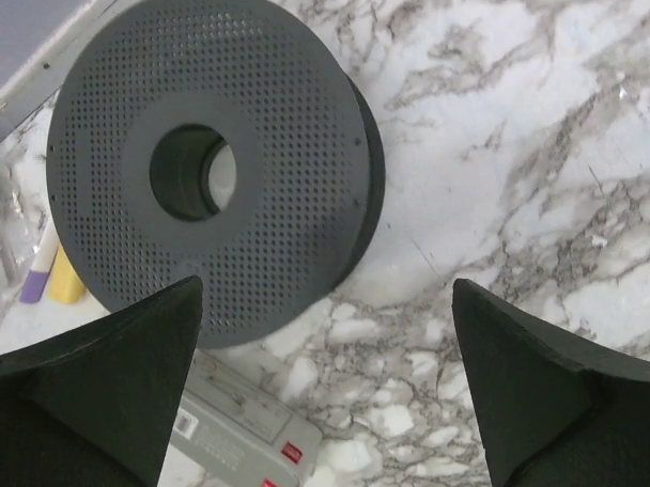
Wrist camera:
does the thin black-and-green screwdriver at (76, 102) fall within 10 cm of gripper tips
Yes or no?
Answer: This photo doesn't show any thin black-and-green screwdriver.
For alignment with the spool at (203, 177), is a rightward move of the end effector required? Yes or no?
Answer: no
